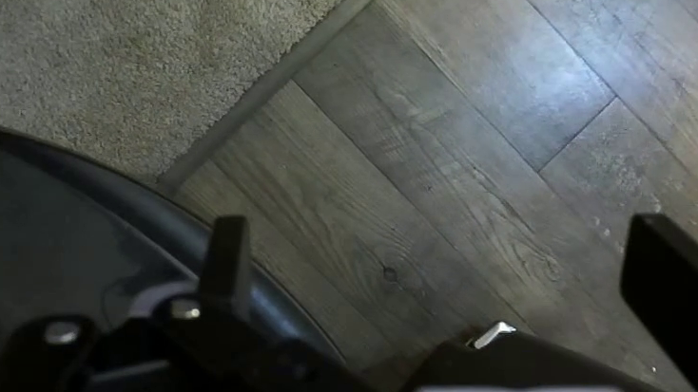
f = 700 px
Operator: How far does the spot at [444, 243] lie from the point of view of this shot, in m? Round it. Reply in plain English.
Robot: 0.96 metres.
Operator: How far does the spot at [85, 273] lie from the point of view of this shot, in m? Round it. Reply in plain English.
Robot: 0.32 metres.
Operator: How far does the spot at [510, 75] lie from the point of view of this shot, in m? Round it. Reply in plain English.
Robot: 0.96 metres.
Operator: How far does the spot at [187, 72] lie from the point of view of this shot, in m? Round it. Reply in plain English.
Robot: 0.90 metres.
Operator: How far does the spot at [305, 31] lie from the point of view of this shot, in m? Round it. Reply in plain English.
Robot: 0.92 metres.
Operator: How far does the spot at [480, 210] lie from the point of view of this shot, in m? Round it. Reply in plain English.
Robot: 0.96 metres.
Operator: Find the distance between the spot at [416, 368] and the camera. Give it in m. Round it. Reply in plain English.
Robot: 0.96 metres, roughly.
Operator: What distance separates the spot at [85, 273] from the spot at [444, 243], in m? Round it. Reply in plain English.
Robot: Straight line: 0.69 metres.
